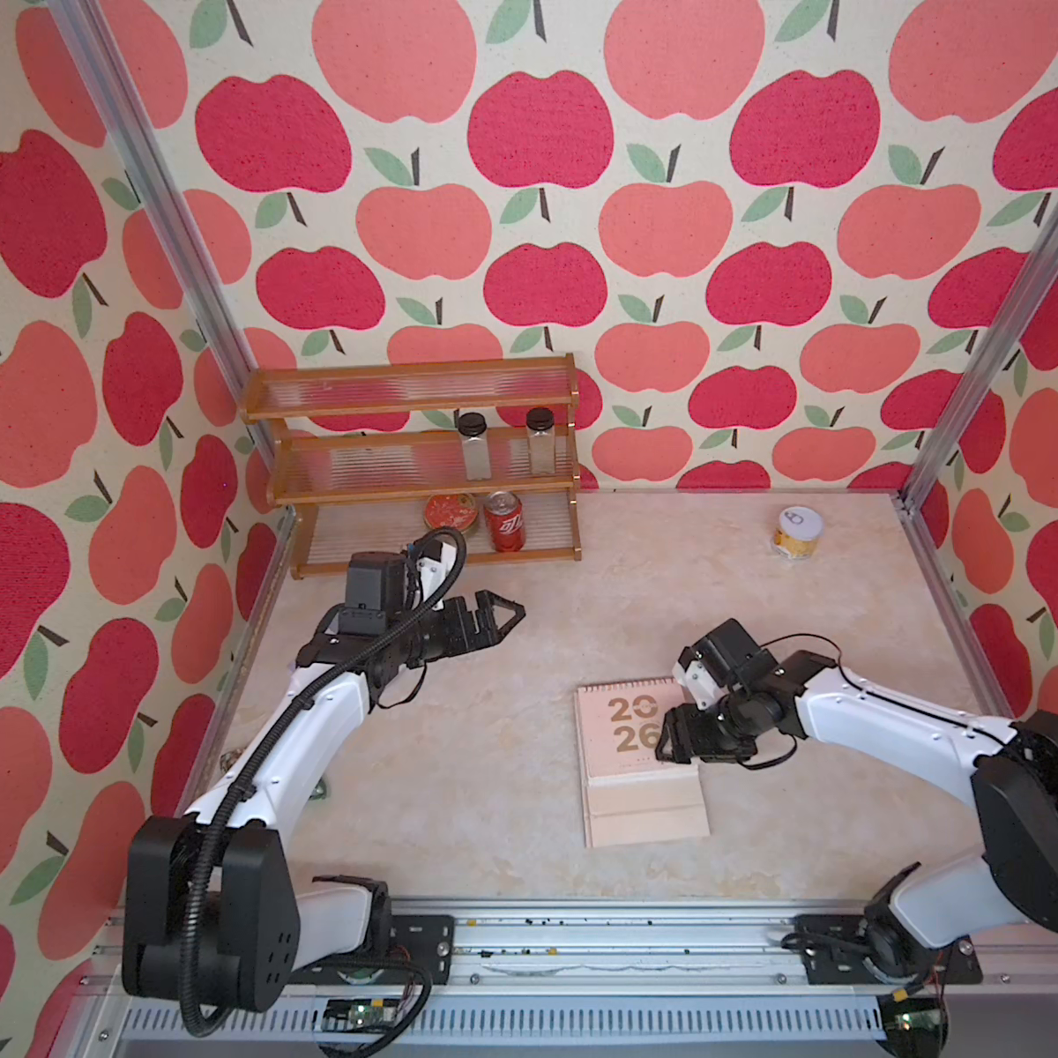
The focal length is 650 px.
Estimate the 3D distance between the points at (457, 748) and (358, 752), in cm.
13.6
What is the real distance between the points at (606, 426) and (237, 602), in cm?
69.3
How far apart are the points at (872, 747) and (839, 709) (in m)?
0.04
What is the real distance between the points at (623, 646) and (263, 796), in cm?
63.8
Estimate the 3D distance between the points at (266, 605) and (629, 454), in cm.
69.9
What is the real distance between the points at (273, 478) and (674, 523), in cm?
68.5
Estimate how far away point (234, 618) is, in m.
1.06
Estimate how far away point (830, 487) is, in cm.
126.9
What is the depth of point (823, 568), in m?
1.12
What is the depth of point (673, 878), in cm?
80.6
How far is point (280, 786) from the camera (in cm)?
46.6
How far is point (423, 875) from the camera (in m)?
0.82
